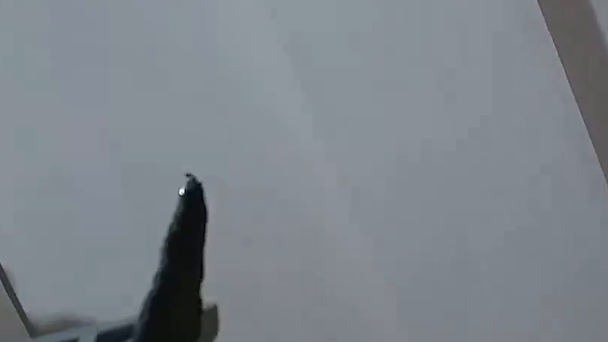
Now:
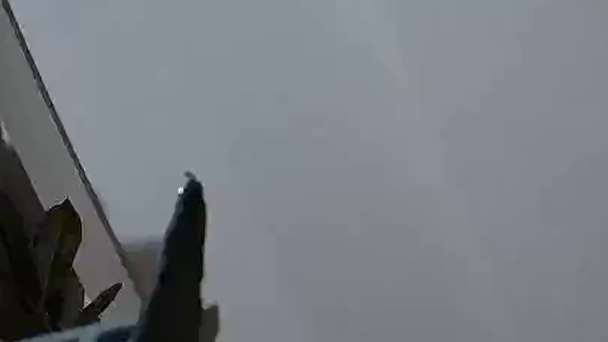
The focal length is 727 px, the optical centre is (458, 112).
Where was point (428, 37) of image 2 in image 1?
[337, 109]
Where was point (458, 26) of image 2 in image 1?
[367, 98]
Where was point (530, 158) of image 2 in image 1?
[442, 225]
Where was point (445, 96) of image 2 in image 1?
[356, 166]
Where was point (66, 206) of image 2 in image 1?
out of view
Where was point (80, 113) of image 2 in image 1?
out of view
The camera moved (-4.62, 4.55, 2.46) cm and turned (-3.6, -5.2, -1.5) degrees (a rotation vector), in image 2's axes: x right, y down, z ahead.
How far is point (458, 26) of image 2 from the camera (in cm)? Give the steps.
In image 1: (367, 98)
Lens distortion: small
With the camera's turn undone = (367, 98) rotated by (3.6, 5.2, 1.5) degrees = (434, 51)
Shift in y = 51 - 26 = 25 px
Pixels from centre = 51 - 112 = -61 px
Depth = (focal length × move down - pixels from centre × move ahead) / shift = (727 × 4.55 - (-61) × 2.46) / 25 = (3307.85 - (-150.06)) / 25 = 3457.91 / 25 = 138.3 cm
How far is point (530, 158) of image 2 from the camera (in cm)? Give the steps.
In image 1: (442, 225)
Lens distortion: small
With the camera's turn undone = (442, 225) rotated by (3.6, 5.2, 1.5) degrees = (506, 179)
Shift in x = 506 - 530 = -24 px
Pixels from centre = 506 - 458 = 48 px
Depth = (focal length × move right - pixels from centre × move ahead) / shift = (727 × (-4.62) - 48 × 2.46) / (-24) = (-3358.74 - 118.08) / (-24) = -3476.82 / (-24) = 144.9 cm
